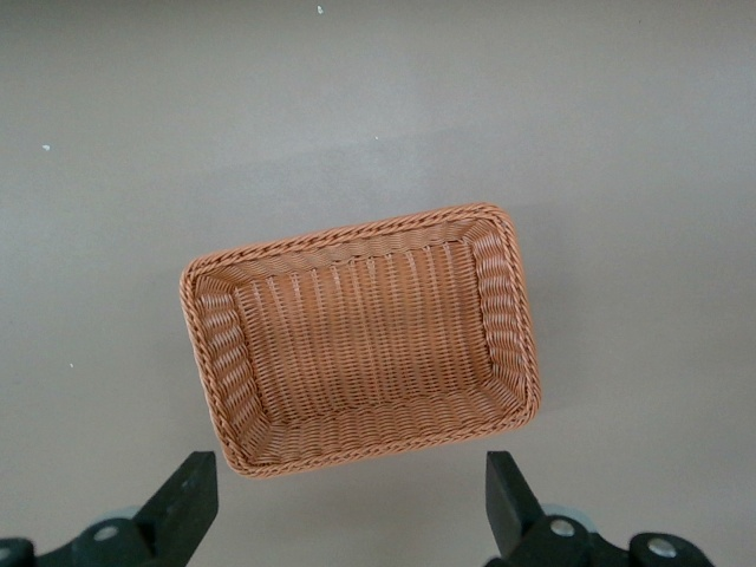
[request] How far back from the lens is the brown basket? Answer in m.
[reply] 0.497m.
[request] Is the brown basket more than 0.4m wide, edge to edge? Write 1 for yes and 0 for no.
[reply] 0
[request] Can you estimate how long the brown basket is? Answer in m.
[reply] 0.321m.
